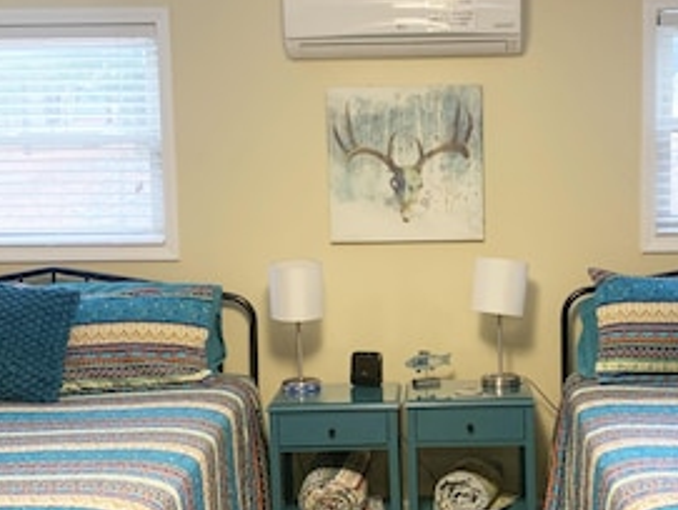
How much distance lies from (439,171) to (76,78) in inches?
56.0

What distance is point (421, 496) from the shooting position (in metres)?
4.91

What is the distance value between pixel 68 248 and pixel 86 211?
0.16 metres

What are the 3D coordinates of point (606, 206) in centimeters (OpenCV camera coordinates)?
(101, -18, 491)

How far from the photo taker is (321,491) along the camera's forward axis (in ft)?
14.8

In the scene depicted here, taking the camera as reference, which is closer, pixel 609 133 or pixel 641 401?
pixel 641 401

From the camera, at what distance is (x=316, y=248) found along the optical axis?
5.00 metres

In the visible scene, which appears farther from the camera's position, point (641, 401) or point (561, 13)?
point (561, 13)

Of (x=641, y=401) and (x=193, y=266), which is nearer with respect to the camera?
(x=641, y=401)

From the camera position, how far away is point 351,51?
15.9ft

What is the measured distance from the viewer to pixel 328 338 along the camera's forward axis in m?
5.02

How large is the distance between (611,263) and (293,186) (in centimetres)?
123

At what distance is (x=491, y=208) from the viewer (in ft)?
16.2

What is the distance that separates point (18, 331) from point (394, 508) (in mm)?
1391

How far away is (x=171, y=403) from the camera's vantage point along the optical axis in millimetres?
4255

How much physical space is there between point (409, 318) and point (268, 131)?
2.89ft

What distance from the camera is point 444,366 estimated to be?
4904 millimetres

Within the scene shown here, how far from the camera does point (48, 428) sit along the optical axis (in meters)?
3.94

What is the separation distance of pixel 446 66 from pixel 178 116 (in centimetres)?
102

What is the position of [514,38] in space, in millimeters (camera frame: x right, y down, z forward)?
(642, -792, 4795)

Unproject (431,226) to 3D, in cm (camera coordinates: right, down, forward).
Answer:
(35, -11, 495)
